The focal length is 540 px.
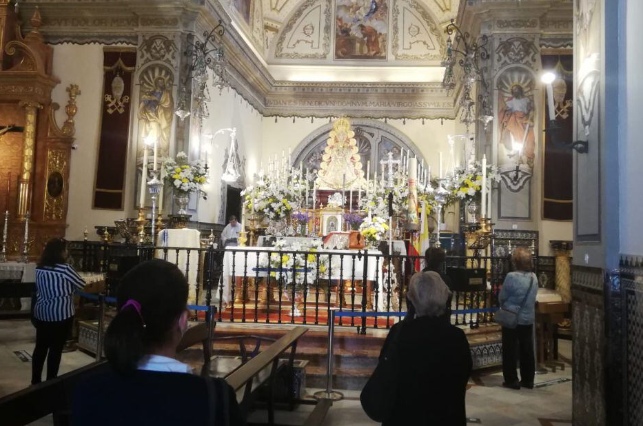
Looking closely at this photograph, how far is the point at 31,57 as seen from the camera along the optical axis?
1148 cm

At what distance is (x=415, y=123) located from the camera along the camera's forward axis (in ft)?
60.0

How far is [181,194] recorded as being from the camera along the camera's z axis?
10590 millimetres

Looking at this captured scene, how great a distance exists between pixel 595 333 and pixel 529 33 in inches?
330

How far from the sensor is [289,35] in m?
18.8

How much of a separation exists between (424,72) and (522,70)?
7.98 metres

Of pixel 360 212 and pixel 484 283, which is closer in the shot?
pixel 484 283

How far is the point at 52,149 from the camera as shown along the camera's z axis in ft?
38.4

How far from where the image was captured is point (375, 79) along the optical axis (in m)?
18.5

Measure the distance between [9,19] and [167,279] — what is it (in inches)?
501

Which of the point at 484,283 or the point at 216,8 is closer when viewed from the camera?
the point at 484,283

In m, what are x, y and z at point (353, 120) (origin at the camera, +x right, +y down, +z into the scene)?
(1.11, -3.18, 18.34)

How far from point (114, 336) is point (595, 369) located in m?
3.70

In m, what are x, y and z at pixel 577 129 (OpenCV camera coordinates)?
(2.19, -0.71, 4.57)

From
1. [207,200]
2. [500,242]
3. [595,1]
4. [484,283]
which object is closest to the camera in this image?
[595,1]

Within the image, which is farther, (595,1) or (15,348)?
(15,348)

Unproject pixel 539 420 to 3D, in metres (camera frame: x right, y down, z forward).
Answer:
(1.99, 1.90, 4.91)

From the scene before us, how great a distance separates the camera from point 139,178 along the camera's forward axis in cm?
1115

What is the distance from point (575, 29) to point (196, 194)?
28.1 feet

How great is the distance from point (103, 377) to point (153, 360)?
0.45 ft

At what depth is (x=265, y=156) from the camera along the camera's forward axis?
60.2 feet

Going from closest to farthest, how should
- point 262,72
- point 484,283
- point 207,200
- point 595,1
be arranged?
1. point 595,1
2. point 484,283
3. point 207,200
4. point 262,72

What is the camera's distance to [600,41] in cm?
403
